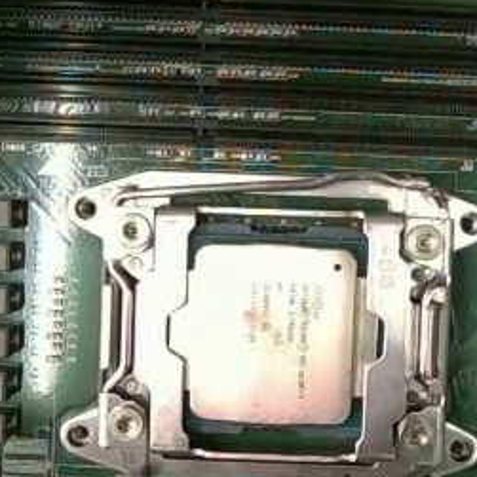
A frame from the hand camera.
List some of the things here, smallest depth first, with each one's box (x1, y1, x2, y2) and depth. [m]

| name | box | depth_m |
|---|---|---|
| silver screw | [405, 226, 443, 260] | 0.180 |
| silver screw | [403, 420, 433, 447] | 0.180 |
| silver screw | [120, 215, 152, 249] | 0.181 |
| silver screw | [108, 405, 144, 443] | 0.181 |

